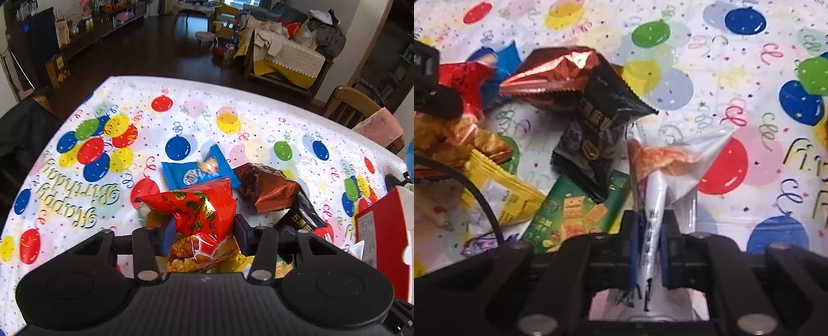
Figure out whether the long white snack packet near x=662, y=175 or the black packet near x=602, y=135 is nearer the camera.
long white snack packet

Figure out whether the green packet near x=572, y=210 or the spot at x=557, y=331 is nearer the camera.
spot at x=557, y=331

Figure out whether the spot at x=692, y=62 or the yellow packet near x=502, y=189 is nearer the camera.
yellow packet near x=502, y=189

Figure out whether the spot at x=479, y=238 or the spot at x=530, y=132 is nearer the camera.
spot at x=479, y=238

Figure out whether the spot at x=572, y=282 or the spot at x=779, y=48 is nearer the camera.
spot at x=572, y=282

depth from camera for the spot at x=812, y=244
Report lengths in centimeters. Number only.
20.1

